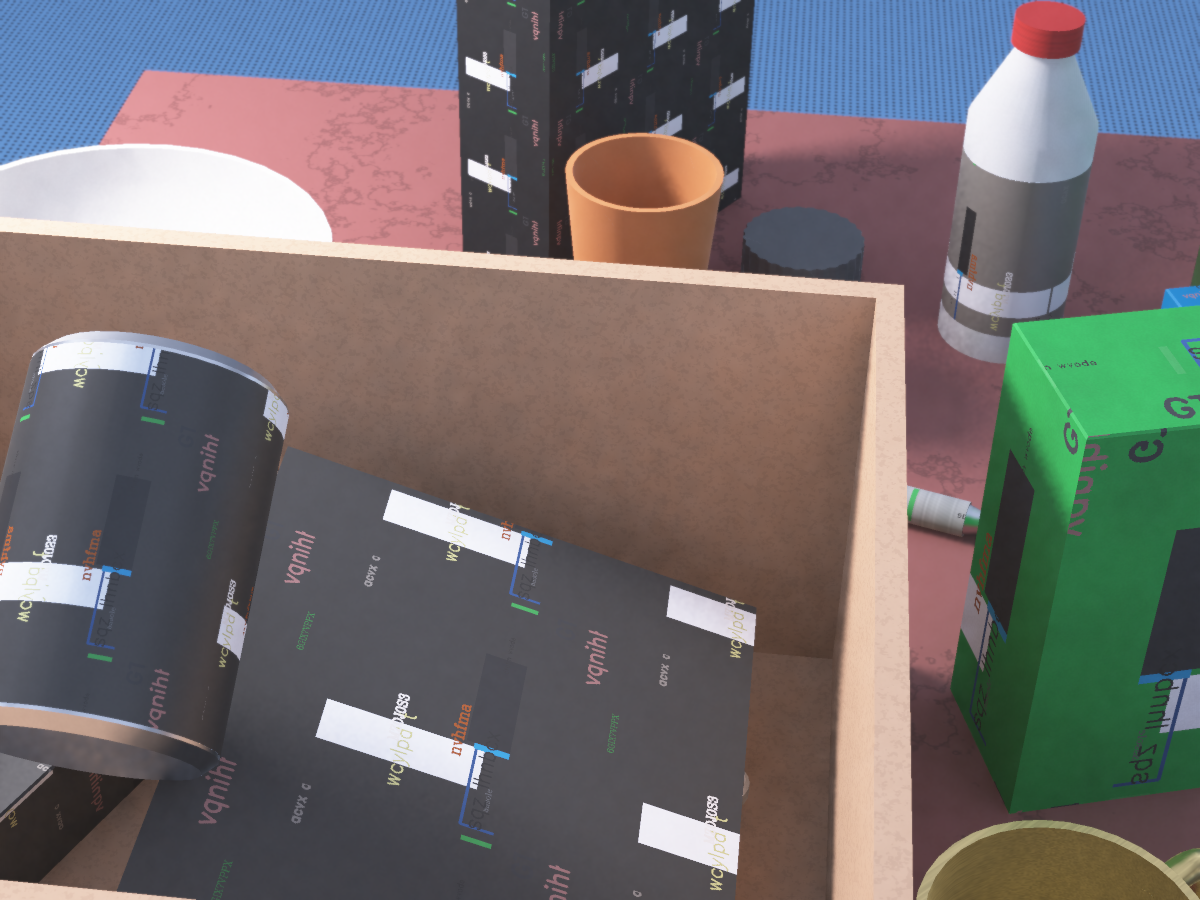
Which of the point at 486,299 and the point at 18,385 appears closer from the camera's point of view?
the point at 486,299

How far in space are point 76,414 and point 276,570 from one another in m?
0.123

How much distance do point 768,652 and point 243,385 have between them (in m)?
0.299

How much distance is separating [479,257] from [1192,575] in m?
0.263

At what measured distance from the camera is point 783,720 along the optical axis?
0.760 metres

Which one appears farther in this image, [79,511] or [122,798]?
[122,798]

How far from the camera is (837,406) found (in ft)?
2.344

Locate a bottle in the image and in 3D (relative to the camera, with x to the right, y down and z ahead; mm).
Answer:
(1020, 187), at (186, -116, 897)

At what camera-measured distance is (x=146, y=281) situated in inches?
28.14

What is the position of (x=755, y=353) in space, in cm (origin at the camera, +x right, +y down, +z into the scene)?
(5.4, -3.4, 70.5)

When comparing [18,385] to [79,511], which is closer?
[79,511]

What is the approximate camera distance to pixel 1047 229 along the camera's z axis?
0.910 metres

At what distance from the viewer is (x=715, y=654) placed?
69.2 cm

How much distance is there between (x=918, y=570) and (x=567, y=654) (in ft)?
0.722

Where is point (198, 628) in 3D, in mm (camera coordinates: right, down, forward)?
(-106, 47, 537)

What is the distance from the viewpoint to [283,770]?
59.0 centimetres

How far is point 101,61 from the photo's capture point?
2497 millimetres

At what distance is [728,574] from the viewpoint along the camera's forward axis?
76.7 cm
